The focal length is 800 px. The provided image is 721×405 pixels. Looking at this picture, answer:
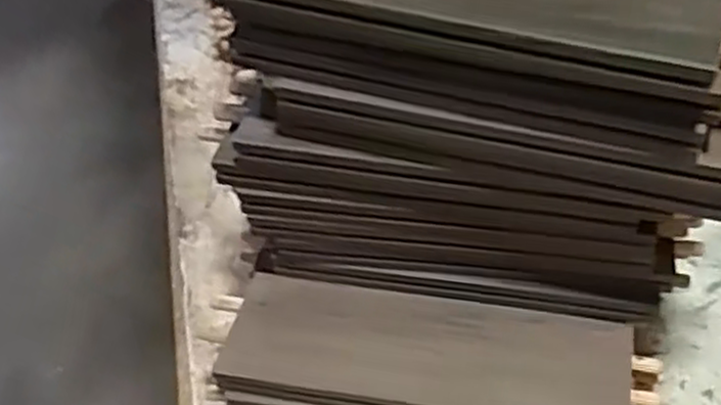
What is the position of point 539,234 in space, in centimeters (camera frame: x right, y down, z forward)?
(8.6, 1.5, 37.6)

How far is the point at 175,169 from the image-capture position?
637mm

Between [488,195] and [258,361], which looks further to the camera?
[258,361]

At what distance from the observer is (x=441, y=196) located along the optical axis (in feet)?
1.224

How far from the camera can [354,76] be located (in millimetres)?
345

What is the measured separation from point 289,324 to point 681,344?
0.760 feet

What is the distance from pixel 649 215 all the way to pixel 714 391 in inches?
6.23

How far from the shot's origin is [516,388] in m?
0.374

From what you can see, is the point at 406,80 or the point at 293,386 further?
the point at 293,386

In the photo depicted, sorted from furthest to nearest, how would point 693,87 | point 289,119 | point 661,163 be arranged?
point 289,119, point 661,163, point 693,87

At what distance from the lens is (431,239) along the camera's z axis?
1.309 ft

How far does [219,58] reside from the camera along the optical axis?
2.425ft

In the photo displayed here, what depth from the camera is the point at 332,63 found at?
344mm

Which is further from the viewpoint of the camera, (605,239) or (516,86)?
(605,239)

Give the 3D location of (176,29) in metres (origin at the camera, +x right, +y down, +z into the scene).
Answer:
(-0.167, -0.159, 0.779)

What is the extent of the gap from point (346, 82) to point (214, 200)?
25.9 cm

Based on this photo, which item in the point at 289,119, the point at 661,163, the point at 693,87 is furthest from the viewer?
the point at 289,119

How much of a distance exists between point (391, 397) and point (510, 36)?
0.184m

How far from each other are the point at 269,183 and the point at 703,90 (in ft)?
0.686

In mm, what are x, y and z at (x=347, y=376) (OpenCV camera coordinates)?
(-6, 86, 393)

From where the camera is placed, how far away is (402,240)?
40.4cm

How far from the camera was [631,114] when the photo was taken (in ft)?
0.973

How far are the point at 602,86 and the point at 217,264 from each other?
322mm
